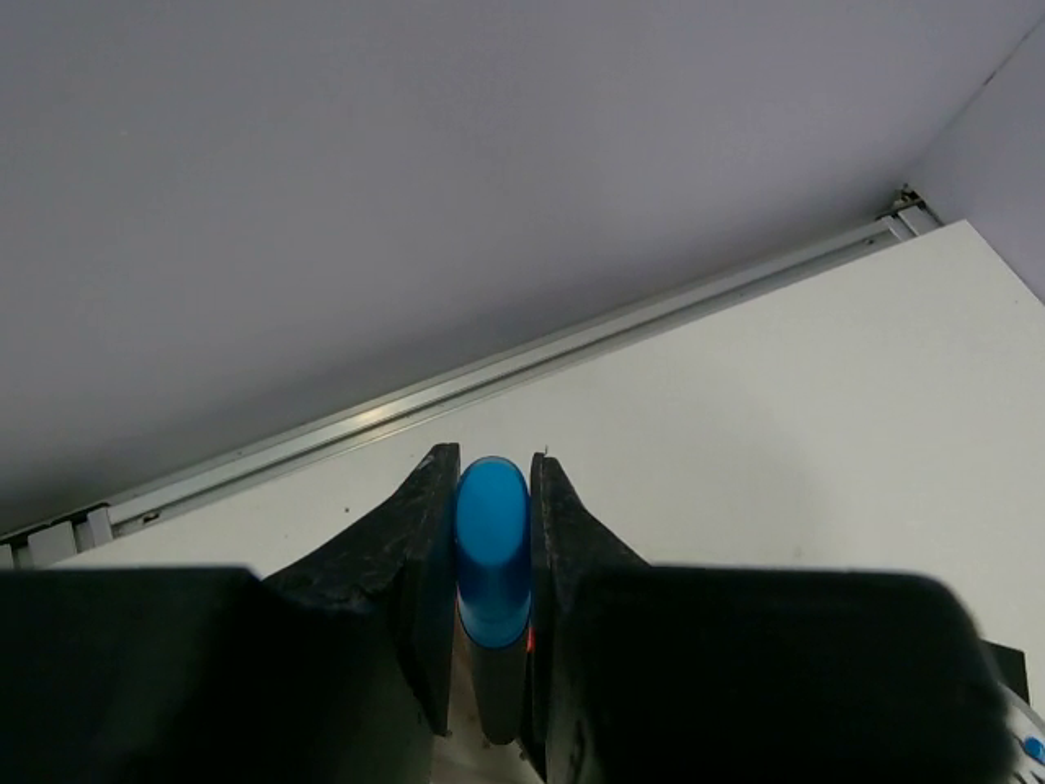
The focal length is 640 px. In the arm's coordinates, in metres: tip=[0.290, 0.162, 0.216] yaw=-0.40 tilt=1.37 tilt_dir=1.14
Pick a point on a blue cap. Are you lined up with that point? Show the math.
Blue cap: pixel (492, 523)
Where the gripper would land if lowered vertically: (451, 613)
Offset right in the picture ≈ -0.003 m
Offset up in the picture ≈ -0.020 m (measured in the arm's xy plane; from this camera angle, the point appears above the landing spot)
Picture right, in the arm's axes = (cos(yaw), sin(yaw)) = (cos(-0.40), sin(-0.40)) = (0.921, -0.389)
Picture up, in the arm's axes = (-sin(yaw), cos(yaw)) = (0.389, 0.921)
Move = offset right × picture right + offset up × picture up = -0.003 × (0.921, -0.389) + (-0.020) × (0.389, 0.921) = (-0.011, -0.017) m
New position = tip + move = (0.290, 0.162) + (-0.011, -0.017) = (0.279, 0.145) m
Length of the move = √((-0.011)² + (-0.017)²) = 0.02025 m
Lined up (within 0.02 m)? 0.02025 ≥ 0.02, so no
